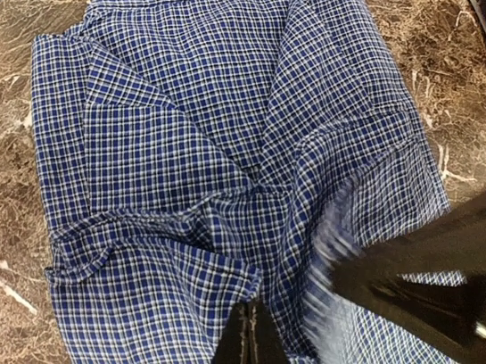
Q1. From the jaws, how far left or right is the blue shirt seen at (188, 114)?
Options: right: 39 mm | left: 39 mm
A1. left: 39 mm

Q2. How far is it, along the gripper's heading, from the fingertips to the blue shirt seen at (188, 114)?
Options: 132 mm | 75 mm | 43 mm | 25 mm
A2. 132 mm

